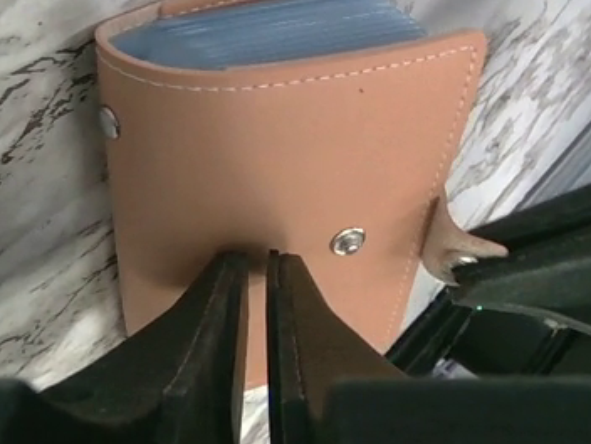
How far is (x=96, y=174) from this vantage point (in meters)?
0.14

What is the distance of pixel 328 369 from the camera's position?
82mm

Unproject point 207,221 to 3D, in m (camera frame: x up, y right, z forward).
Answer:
(0.000, -0.018, 0.133)

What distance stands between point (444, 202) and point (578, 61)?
0.29m

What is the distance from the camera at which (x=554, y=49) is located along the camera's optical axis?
0.35 m

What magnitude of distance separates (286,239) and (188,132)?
37mm

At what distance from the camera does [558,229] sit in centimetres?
16.0

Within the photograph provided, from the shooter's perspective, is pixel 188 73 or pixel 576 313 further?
pixel 576 313

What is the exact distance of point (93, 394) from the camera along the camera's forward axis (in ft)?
0.23

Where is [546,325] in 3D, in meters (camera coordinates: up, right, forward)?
(-0.074, 0.181, 0.480)

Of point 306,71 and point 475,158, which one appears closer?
point 306,71

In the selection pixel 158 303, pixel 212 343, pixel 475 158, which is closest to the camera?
pixel 212 343

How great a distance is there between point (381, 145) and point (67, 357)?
9.4 cm

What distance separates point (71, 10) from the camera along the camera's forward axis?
0.11 meters

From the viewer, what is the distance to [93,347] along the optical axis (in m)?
0.17

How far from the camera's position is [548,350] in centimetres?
47.1

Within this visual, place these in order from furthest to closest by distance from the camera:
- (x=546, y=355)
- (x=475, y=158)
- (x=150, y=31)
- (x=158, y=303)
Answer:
(x=546, y=355) > (x=475, y=158) > (x=158, y=303) > (x=150, y=31)

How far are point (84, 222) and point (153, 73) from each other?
0.05 m

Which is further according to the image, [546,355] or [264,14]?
[546,355]

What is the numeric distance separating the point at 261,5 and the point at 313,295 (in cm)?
6.0

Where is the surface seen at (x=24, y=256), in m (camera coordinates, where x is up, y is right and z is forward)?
(-0.007, -0.056, 0.134)

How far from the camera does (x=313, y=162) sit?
0.13 meters

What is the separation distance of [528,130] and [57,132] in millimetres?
330
